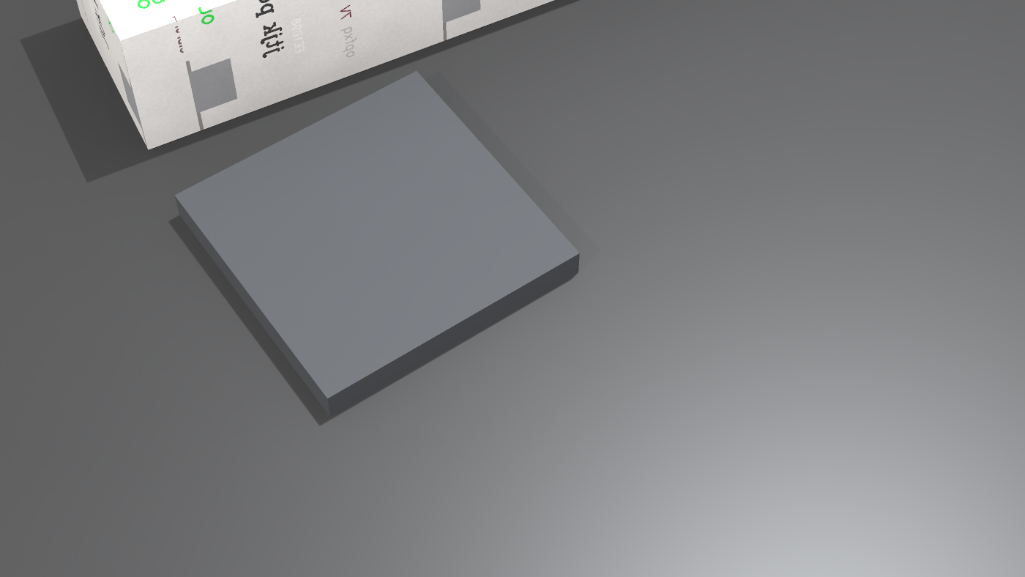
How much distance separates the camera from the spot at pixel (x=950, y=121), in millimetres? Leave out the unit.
420
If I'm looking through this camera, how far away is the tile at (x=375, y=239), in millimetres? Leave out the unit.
390
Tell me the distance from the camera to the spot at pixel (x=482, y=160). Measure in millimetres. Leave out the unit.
403
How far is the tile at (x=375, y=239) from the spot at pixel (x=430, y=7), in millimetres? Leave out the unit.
65
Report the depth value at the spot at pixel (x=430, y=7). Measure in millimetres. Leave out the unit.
421
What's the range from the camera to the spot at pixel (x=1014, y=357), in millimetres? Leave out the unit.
382
